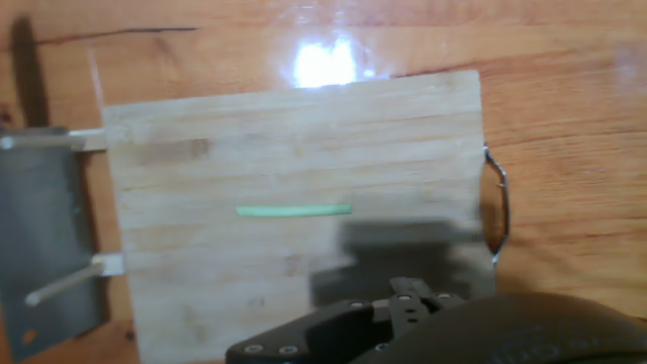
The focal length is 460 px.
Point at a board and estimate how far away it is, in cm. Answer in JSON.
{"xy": [365, 145], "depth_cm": 40.3}
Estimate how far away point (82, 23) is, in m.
0.415
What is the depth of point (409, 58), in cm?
41.3
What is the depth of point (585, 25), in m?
0.406
